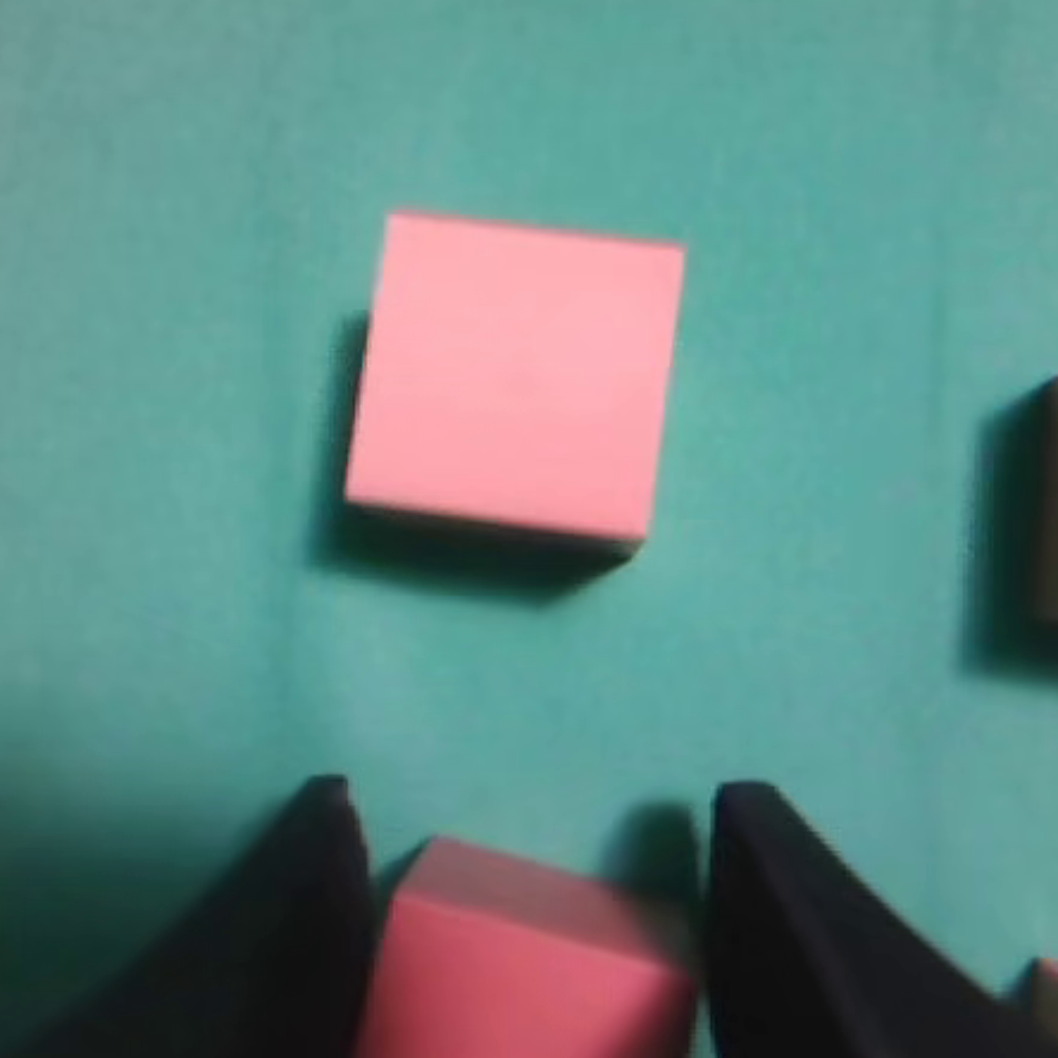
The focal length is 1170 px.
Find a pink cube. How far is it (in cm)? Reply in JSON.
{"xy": [513, 396], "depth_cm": 11.8}
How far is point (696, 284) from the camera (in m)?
0.148
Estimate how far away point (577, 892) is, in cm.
13.0
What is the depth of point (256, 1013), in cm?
7.8
